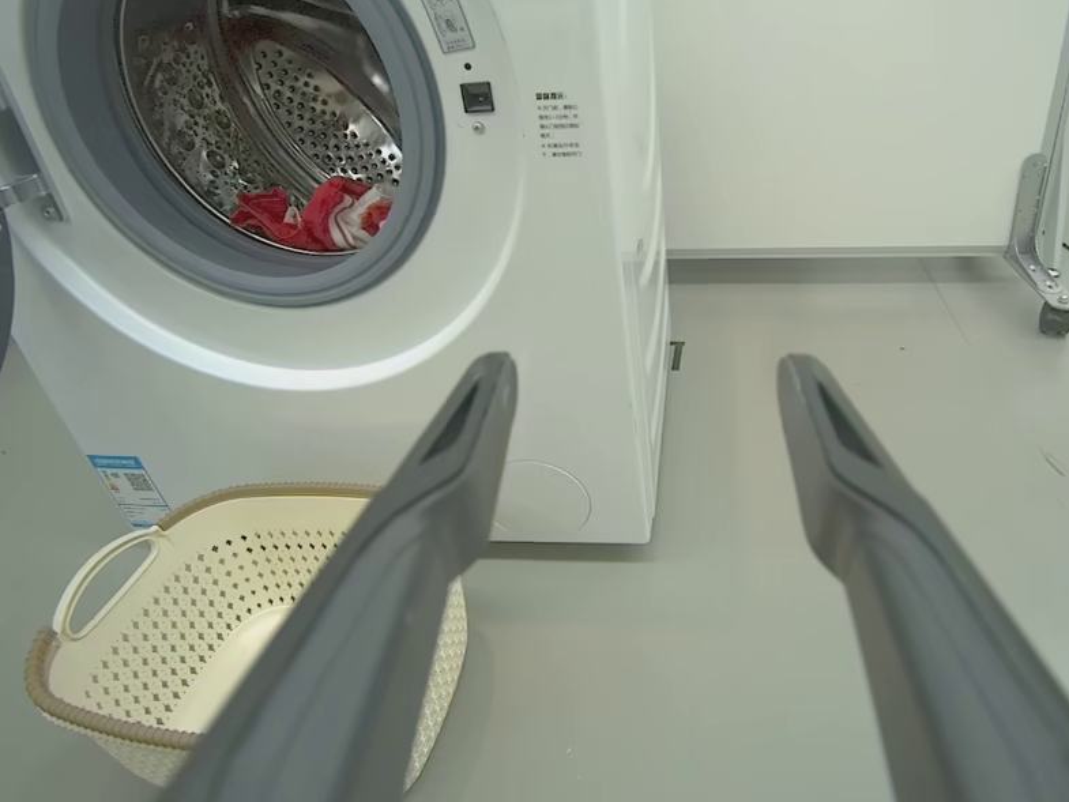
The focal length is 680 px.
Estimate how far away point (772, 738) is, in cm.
49.5
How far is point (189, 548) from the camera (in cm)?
56.0
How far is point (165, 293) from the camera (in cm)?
55.9
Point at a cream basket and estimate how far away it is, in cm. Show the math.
Position in the image: (157, 627)
Edge pixels: (82, 733), (260, 485)
Size in the image = √((260 − 82)² + (733 − 485)²) = 305 px
Real size ≈ 21.5 cm
Depth = focal length × real size / size in the image = 680 × 21.5 / 305 = 47.9 cm
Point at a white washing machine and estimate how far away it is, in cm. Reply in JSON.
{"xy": [567, 230], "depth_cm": 47.3}
